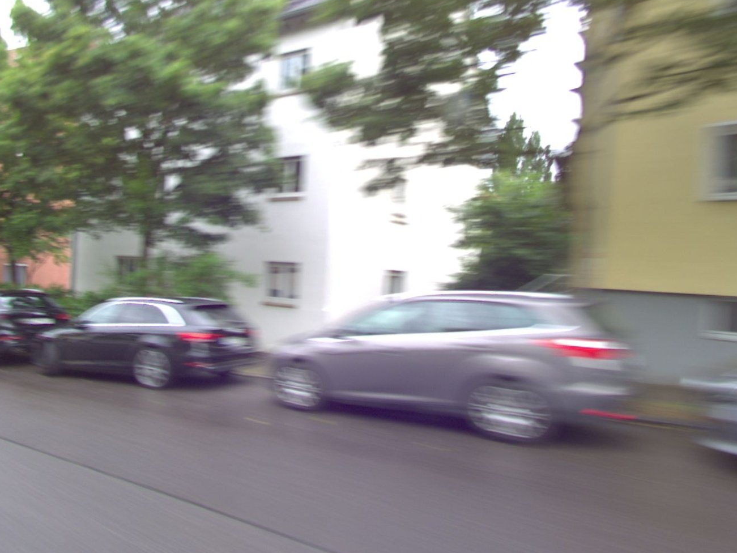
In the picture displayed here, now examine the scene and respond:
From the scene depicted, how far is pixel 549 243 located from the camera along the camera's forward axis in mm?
16083

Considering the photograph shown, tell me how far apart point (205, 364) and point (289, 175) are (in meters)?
5.14

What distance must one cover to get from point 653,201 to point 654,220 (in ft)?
1.02

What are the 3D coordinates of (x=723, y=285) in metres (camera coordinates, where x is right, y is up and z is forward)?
(5.73, -0.15, 9.68)

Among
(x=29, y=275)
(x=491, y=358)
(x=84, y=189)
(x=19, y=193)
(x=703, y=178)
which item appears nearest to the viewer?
(x=491, y=358)

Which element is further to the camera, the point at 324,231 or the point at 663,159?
the point at 324,231

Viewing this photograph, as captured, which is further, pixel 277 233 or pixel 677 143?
pixel 277 233

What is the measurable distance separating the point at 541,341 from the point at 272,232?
11140 mm

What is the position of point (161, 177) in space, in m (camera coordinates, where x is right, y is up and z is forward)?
(-4.65, 2.16, 12.34)

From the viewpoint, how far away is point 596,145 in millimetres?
10940

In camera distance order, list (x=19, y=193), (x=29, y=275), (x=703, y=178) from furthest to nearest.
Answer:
(x=29, y=275)
(x=19, y=193)
(x=703, y=178)

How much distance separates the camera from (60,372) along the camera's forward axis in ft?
32.3

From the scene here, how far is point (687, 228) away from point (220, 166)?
30.3 ft

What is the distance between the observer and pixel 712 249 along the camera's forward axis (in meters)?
9.79

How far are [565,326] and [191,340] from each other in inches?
209

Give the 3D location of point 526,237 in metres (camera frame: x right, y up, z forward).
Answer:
(4.15, 1.00, 15.40)

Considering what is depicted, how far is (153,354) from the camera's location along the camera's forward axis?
8522mm

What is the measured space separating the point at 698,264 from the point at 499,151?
3938mm

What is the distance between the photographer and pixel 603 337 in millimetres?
5368

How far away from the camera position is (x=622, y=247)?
1058 centimetres

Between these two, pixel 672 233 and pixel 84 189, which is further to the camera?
pixel 84 189

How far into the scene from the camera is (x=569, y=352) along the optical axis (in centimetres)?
541

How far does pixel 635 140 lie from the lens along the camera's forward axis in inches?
416
